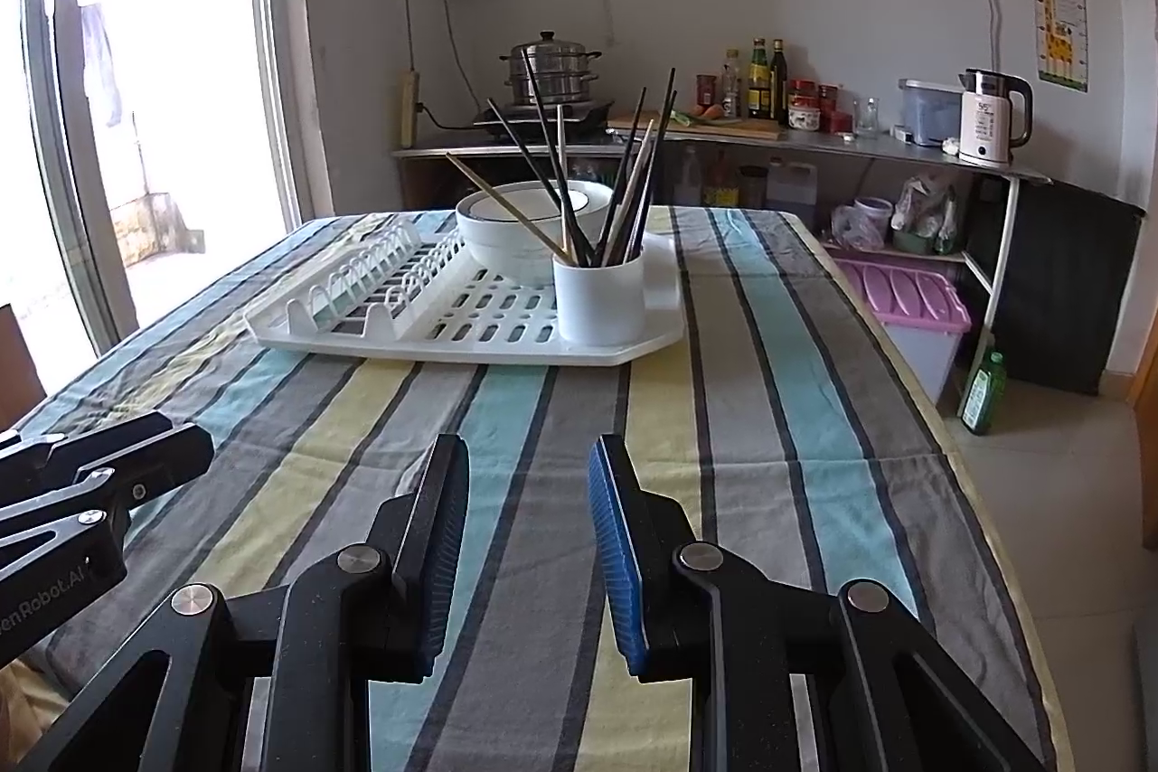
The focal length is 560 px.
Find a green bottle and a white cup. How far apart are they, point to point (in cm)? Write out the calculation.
Green bottle: at (987, 385), depth: about 110.6 cm
White cup: at (600, 304), depth: about 39.1 cm
Gap in the image plane: about 121.4 cm
Depth gap = 110.6 - 39.1 = 71.5 cm
Total distance = sqrt(gap in the image plane^2 + depth gap^2) = sqrt(121.4^2 + 71.5^2) = 140.9 cm
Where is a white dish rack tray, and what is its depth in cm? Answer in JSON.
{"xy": [449, 320], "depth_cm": 47.4}
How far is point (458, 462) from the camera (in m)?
0.11
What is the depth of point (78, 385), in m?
0.41
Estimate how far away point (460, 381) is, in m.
0.40
